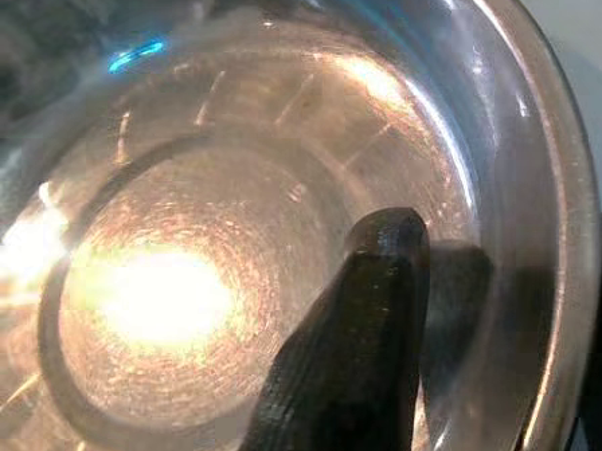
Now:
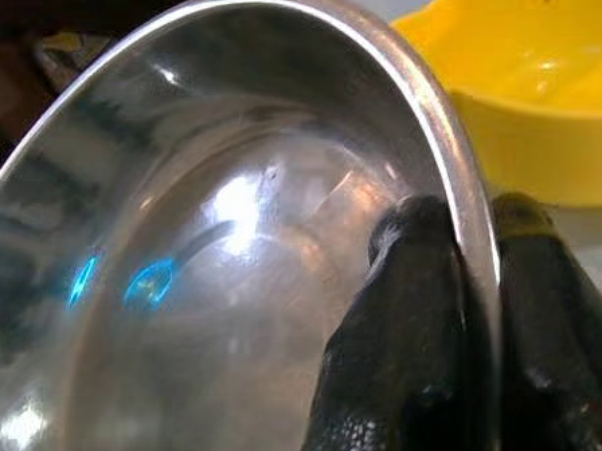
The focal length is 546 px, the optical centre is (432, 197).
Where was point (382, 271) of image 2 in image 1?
on the gripper
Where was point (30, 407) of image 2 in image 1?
out of view
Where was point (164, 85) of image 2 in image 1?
moved
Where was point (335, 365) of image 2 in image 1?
on the gripper
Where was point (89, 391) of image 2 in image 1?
out of view
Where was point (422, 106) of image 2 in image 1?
moved
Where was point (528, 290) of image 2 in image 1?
on the gripper
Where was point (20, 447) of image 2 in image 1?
out of view
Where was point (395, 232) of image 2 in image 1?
on the gripper
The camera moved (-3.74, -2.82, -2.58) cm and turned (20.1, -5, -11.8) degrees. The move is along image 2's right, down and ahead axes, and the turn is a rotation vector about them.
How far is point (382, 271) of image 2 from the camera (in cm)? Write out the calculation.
In image 1: it moves with the camera, so can't triangulate
Estimated depth: about 7.0 cm
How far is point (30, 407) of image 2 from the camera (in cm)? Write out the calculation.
In image 1: out of view, so can't triangulate
Estimated depth: about 14.9 cm
